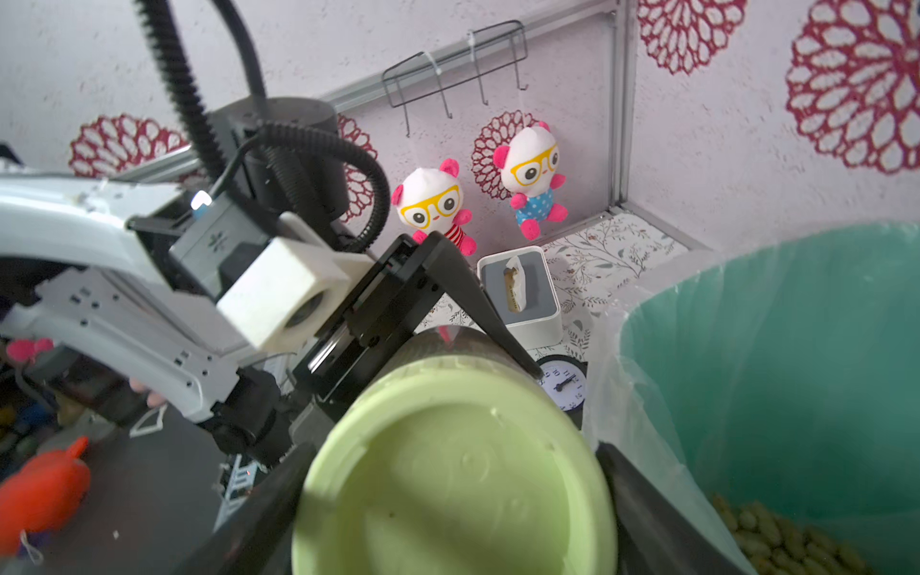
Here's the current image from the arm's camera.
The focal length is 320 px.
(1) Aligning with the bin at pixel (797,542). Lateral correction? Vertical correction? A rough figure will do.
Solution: 26 cm to the right; 19 cm down.
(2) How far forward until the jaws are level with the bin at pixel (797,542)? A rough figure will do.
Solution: 8 cm.
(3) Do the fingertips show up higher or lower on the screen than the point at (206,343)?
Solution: Lower.
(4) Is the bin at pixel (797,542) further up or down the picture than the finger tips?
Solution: Down.
